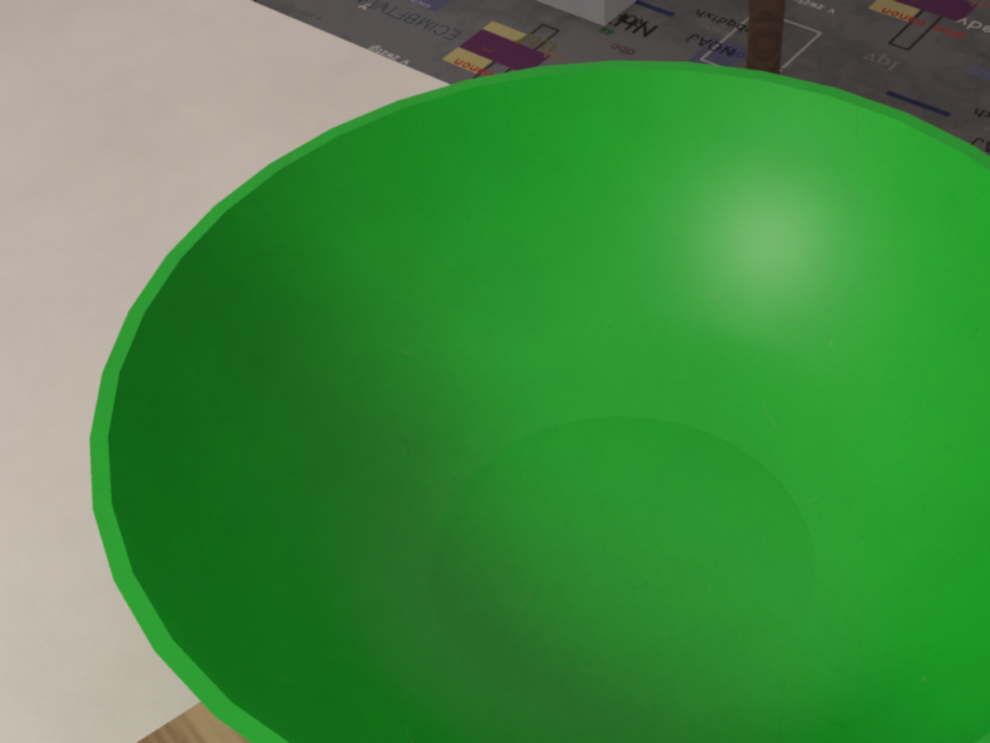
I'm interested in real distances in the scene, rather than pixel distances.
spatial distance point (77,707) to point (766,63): 105.1 cm
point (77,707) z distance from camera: 28.1 cm
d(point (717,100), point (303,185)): 8.5 cm
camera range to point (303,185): 30.1 cm
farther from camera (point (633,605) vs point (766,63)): point (766,63)
